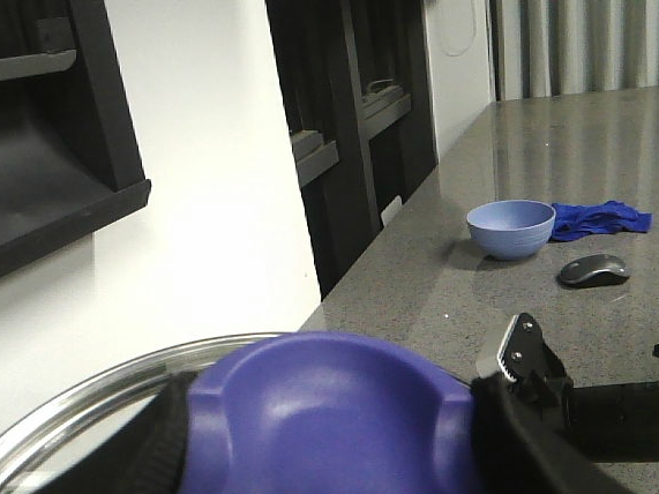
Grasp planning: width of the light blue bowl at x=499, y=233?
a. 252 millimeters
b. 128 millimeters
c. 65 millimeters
b

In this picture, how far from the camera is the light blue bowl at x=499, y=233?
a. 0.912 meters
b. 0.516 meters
a

